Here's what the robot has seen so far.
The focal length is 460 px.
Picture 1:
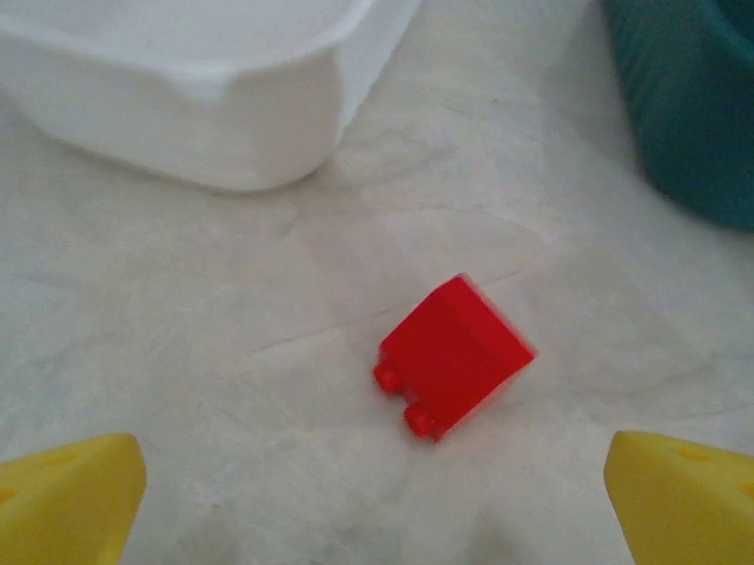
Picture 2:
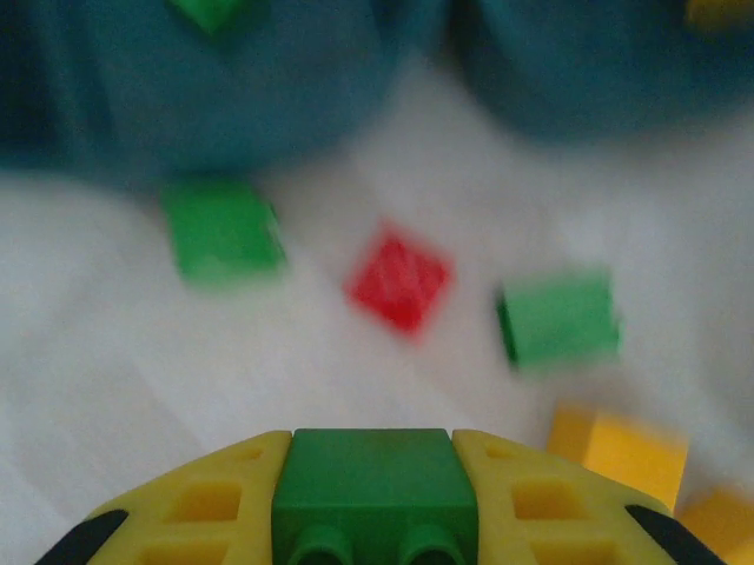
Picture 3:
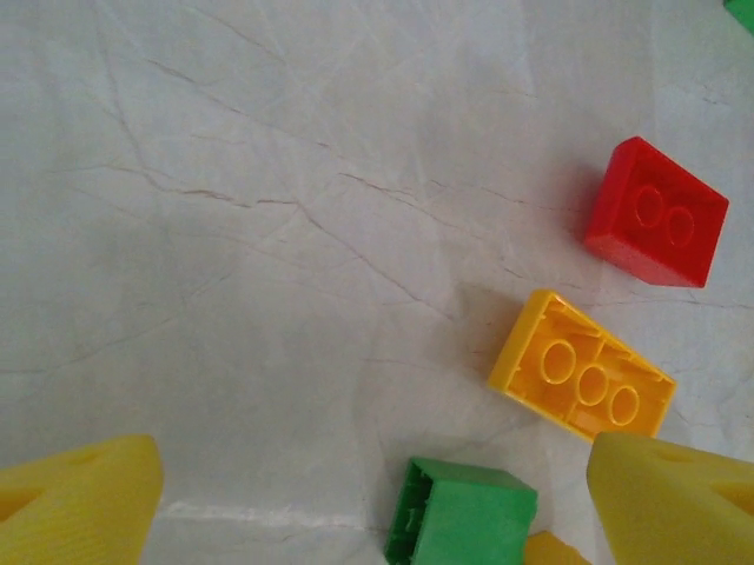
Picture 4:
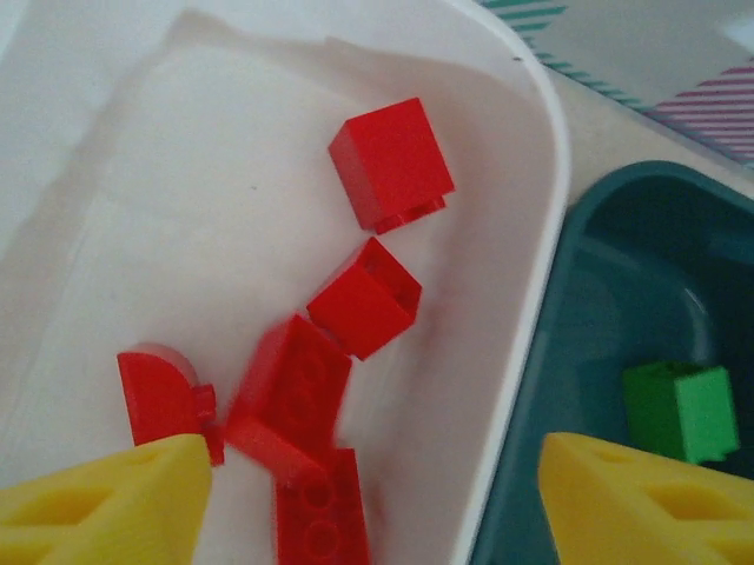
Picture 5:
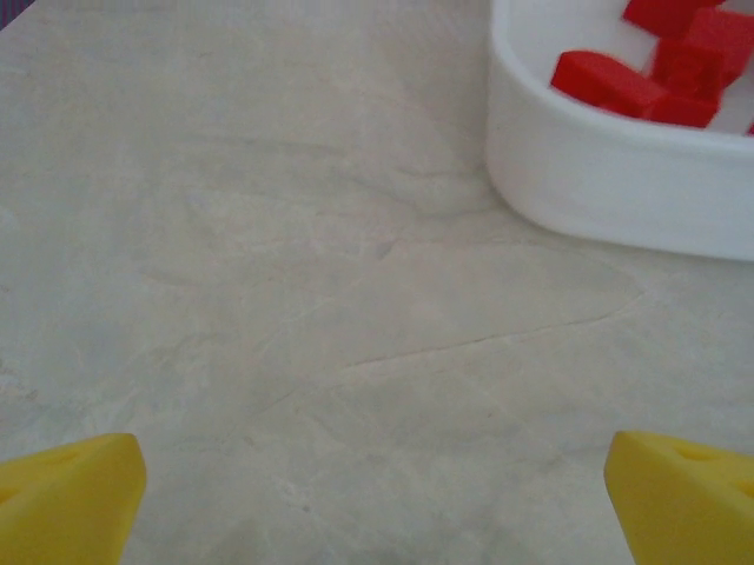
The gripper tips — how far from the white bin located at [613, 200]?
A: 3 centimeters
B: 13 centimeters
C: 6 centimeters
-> B
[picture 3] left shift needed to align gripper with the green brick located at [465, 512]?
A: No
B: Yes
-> A
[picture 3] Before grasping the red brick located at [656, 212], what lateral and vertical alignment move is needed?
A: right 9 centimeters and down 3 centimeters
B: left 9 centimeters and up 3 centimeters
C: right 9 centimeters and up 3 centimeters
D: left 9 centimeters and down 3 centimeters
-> C
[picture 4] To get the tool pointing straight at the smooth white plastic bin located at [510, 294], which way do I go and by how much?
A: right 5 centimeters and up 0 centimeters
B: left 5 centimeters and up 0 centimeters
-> A
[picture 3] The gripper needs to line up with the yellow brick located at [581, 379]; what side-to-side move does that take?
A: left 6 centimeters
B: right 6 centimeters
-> B
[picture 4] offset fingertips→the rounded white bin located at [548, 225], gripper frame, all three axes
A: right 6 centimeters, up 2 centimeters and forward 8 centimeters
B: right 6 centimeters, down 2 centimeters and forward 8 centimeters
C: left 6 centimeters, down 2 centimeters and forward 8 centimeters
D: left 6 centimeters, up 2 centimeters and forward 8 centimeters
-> A
